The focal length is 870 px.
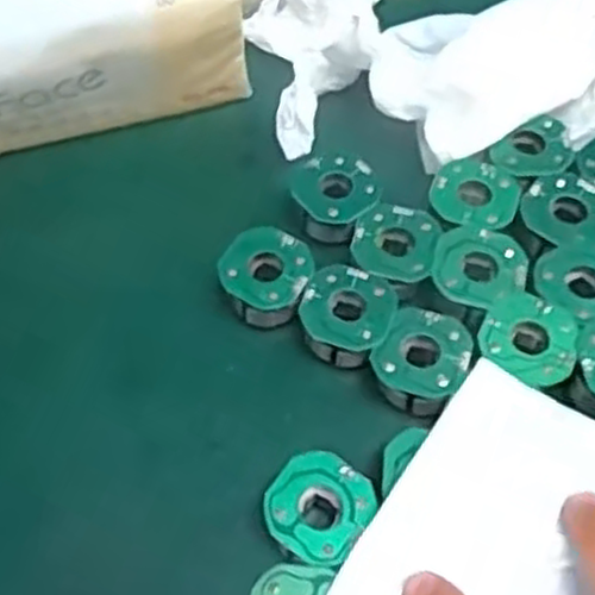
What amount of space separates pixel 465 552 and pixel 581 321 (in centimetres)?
8.8

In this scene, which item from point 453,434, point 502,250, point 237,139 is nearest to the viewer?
point 453,434

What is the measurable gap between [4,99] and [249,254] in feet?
0.372

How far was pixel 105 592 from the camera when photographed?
0.266 meters

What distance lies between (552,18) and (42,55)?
0.195 metres

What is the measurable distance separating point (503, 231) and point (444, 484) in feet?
0.323

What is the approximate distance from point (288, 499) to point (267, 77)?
0.613ft

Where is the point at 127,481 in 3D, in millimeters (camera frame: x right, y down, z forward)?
(-56, 60, 290)

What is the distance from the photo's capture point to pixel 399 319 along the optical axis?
29.9 centimetres

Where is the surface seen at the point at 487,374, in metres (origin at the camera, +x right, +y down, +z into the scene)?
(0.059, 0.023, 0.286)

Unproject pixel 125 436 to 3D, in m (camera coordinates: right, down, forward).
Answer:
(-0.059, 0.047, 0.299)

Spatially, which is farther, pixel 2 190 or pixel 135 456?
pixel 2 190

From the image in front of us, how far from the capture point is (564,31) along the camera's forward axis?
1.111 feet

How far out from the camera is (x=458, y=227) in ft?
1.035

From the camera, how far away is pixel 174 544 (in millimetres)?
274

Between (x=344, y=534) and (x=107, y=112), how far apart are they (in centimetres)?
19.3

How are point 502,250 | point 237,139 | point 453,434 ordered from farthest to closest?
point 237,139 > point 502,250 > point 453,434

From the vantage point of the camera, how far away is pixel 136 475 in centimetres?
29.1

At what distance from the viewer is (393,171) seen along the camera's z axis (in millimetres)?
362

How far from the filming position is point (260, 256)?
1.021 feet

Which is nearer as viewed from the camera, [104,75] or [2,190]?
[104,75]

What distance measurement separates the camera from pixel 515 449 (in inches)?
10.74

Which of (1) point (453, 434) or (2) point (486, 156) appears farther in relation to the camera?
(2) point (486, 156)
